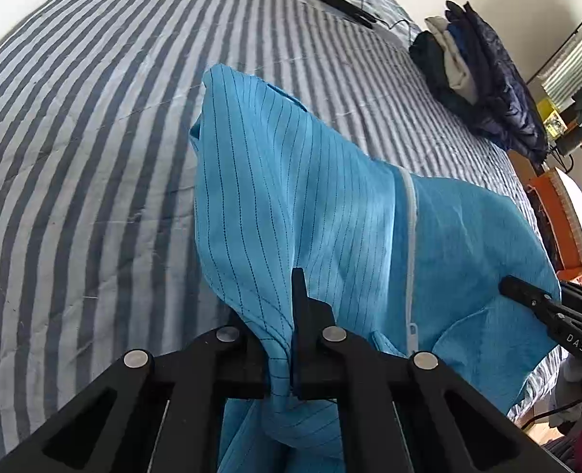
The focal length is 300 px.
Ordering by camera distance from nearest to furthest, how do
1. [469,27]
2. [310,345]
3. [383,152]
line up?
[310,345], [383,152], [469,27]

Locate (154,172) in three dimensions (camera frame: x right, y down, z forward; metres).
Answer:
(-0.103, -0.047, 0.206)

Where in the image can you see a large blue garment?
(302, 185)

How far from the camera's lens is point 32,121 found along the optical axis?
167mm

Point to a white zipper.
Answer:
(410, 243)

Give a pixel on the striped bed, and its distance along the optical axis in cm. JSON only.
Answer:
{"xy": [62, 137], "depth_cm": 17.8}

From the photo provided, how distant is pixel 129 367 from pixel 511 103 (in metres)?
0.642

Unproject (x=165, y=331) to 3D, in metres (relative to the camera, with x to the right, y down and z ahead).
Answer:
(-0.077, 0.061, 0.169)

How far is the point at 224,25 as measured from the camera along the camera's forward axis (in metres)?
0.333

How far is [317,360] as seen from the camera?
75 mm

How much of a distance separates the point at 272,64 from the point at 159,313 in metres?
0.309

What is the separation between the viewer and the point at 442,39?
0.504 metres

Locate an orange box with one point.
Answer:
(551, 210)

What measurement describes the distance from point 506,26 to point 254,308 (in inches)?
96.19

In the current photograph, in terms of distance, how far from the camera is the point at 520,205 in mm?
508

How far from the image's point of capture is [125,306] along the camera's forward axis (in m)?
0.163

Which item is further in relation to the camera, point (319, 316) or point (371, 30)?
point (371, 30)

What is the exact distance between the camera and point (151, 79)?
0.239 m

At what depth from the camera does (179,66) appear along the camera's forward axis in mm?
262

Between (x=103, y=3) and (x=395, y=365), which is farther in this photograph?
(x=103, y=3)
